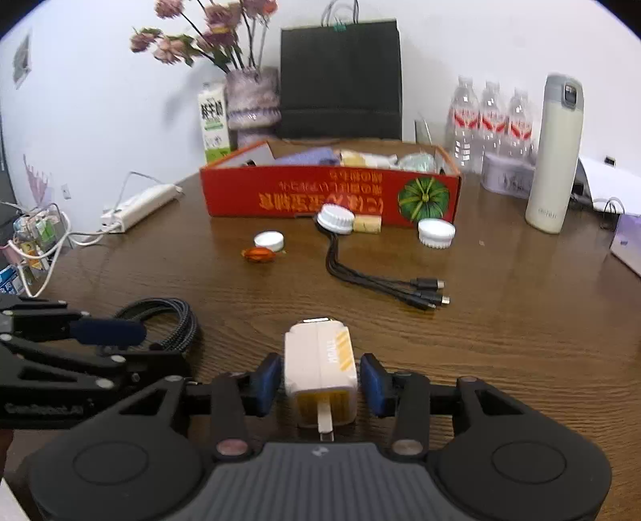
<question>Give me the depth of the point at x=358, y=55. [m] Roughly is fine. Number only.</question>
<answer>0.44</answer>
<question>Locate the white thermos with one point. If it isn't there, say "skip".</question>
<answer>x=555, y=156</answer>
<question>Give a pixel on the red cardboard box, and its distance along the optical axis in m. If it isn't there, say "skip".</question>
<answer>x=332, y=196, 0.33 m</answer>
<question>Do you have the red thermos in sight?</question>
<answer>nope</answer>
